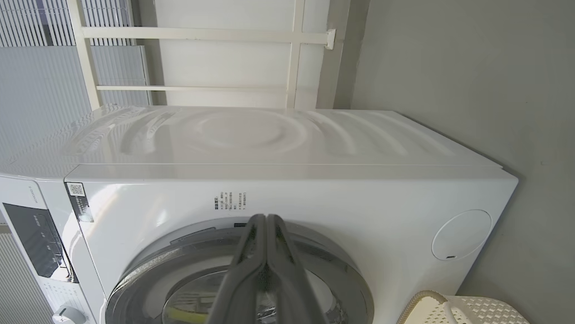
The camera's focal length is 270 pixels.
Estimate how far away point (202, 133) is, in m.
0.50
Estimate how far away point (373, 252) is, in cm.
42.6
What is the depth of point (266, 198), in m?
0.37
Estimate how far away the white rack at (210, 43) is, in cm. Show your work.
Actual size ≈ 90.9 cm
Edge pixels: (75, 43), (333, 43)
Apparent size = 333 - 75 = 258 px
Depth = focal length * actual size / apparent size = 270 * 90.9 / 258 = 95.1 cm
